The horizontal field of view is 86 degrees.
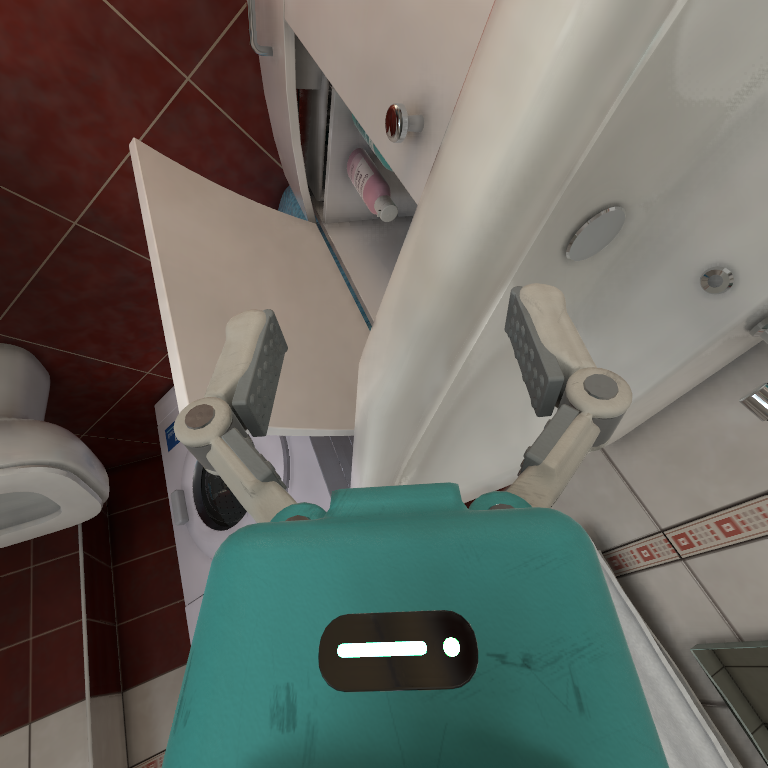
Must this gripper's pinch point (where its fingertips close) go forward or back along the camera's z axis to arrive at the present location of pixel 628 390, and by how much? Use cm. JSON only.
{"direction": "back", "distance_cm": 3.4}

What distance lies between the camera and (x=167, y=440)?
1359mm

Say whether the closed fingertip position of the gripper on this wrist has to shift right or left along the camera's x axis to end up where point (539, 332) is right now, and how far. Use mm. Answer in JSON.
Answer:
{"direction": "right", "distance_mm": 35}

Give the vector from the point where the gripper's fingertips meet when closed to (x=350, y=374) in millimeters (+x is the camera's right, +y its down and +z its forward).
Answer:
(-50, 5, 466)

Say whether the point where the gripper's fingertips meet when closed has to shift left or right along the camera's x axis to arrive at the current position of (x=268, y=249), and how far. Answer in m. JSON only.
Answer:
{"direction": "left", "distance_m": 0.188}

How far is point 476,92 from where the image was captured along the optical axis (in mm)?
122

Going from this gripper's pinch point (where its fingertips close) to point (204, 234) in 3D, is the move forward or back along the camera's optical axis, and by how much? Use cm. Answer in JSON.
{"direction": "forward", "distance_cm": 44.4}

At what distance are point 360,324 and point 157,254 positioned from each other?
1.023ft

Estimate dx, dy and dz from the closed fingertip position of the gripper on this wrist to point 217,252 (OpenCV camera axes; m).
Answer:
(-0.230, -0.161, 0.440)

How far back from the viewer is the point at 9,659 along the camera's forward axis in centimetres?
111.1

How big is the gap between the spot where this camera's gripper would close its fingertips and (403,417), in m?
0.124

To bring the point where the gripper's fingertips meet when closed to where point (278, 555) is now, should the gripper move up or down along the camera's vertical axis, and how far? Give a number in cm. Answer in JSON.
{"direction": "down", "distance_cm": 4.3}

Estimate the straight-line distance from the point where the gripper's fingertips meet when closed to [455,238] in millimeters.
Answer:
44

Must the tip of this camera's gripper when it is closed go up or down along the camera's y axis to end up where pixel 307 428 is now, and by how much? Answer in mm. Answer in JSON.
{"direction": "down", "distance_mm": 69}

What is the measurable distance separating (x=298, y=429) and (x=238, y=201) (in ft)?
1.498

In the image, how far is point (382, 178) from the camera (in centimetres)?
67.2

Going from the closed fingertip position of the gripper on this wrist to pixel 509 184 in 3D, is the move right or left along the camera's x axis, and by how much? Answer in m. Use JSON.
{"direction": "right", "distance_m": 0.035}

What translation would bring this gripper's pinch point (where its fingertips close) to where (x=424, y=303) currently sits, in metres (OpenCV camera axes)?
(0.014, -0.014, 0.044)

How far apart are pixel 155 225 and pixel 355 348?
303 mm

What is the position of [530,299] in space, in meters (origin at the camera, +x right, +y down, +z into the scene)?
(0.038, -0.022, 0.105)
